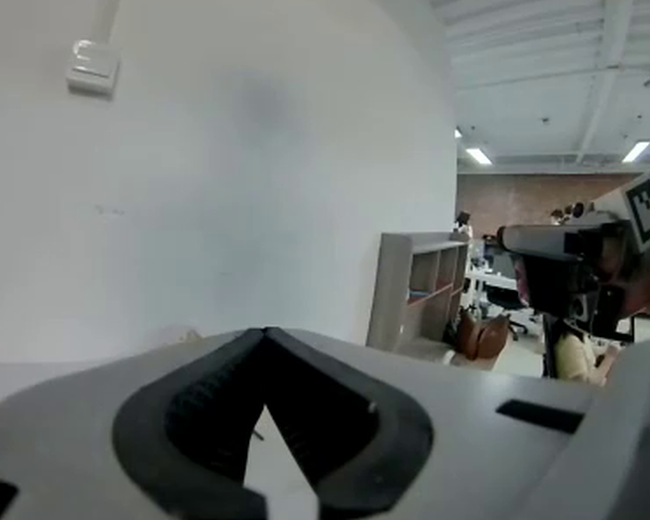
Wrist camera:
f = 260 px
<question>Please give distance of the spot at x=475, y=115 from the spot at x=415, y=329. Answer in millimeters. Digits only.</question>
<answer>3409</answer>
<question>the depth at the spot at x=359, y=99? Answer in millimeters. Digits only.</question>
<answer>867</answer>
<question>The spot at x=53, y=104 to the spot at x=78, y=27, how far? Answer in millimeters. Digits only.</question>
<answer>170</answer>
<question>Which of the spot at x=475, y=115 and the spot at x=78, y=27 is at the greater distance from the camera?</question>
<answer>spot at x=475, y=115</answer>
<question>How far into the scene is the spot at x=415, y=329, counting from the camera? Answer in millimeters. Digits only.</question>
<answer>1592</answer>
